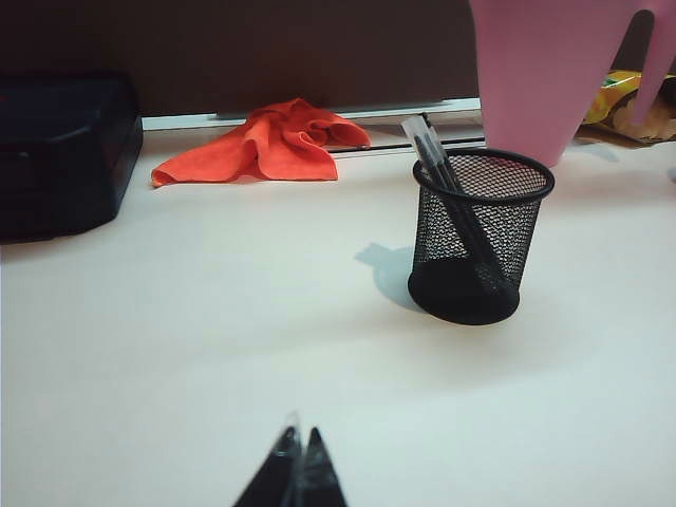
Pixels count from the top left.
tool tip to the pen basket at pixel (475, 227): 23 cm
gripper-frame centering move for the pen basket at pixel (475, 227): right: 9 cm, down: 5 cm
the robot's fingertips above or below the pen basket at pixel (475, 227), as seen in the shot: below
